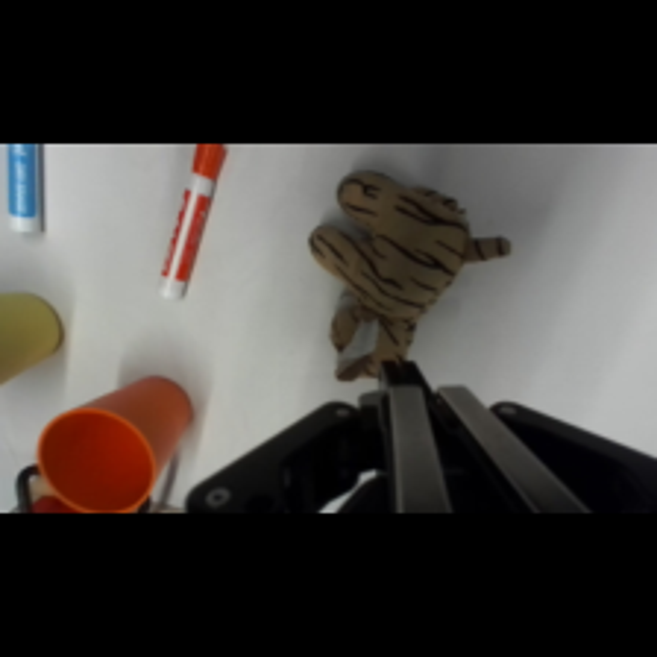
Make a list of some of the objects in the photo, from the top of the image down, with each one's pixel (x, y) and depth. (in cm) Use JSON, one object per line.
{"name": "blue marker", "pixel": [24, 159], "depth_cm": 25.4}
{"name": "striped tiger plush toy", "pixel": [417, 244], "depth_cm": 20.5}
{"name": "red marker", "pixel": [183, 253], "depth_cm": 26.2}
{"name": "yellow cup", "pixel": [30, 329], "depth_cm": 26.4}
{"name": "orange cup", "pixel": [109, 453], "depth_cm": 28.1}

